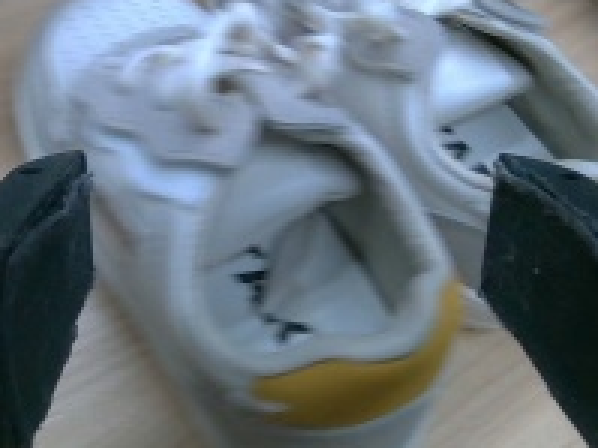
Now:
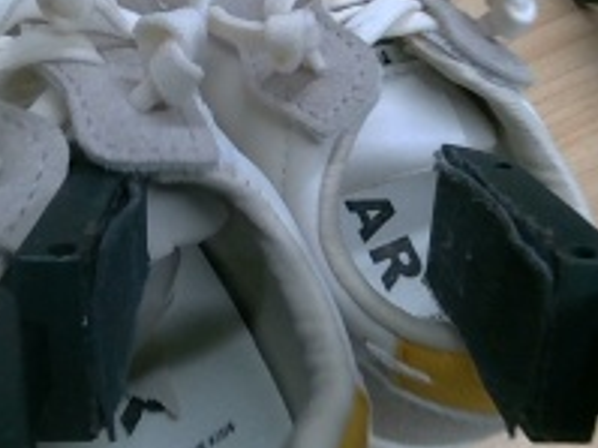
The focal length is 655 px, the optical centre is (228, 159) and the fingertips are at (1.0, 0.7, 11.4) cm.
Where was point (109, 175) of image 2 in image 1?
[281, 136]
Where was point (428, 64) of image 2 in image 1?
[470, 28]
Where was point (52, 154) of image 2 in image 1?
[251, 120]
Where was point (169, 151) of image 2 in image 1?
[316, 118]
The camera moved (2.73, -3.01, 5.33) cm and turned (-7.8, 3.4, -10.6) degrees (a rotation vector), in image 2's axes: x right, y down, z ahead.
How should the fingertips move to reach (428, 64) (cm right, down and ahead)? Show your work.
In image 1: (470, 28)
Lens distortion: small
With the camera's turn undone = (470, 28) rotated by (7.8, -3.4, 10.6) degrees = (462, -19)
Parallax in y = -19 - 64 = -83 px
Pixels from centre = -19 - 159 = -178 px
Depth = (focal length * move down - pixels from centre * move ahead) / parallax = (655 * (-3.01) - (-178) * 5.33) / (-83) = (-1971.55 - (-948.74)) / (-83) = -1022.81 / (-83) = 12.3 cm
Right of the camera = (x - centre x) * depth / focal length = (428 - 228) * 12.3 / 655 = 3.8 cm
Down from the camera = (y - centre y) * depth / focal length = (64 - 159) * 12.3 / 655 = -1.8 cm
From the fingertips = (right, down, depth) - fingertips = (3.8, -1.8, 12.3) - (1.0, 0.7, 11.4) = (2.8, -2.5, 0.9) cm
If I closed now, would that point be between the fingertips? no
